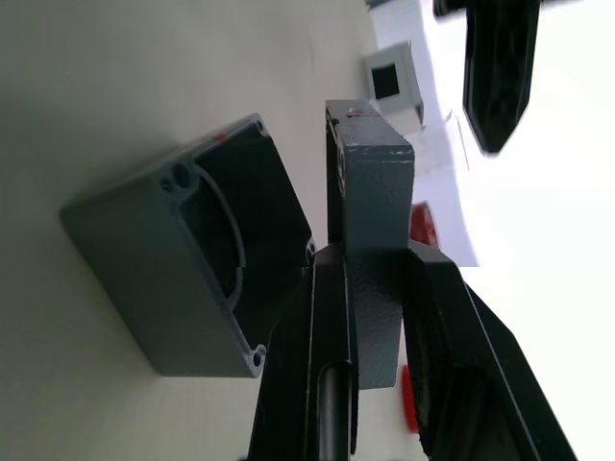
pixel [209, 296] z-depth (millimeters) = 113
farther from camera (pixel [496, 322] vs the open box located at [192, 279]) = open box located at [192, 279]
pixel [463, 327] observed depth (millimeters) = 64
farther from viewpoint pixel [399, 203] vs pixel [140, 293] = pixel [140, 293]
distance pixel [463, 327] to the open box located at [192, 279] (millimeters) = 77
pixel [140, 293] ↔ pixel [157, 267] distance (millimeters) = 14
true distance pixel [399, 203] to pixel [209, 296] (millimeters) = 63
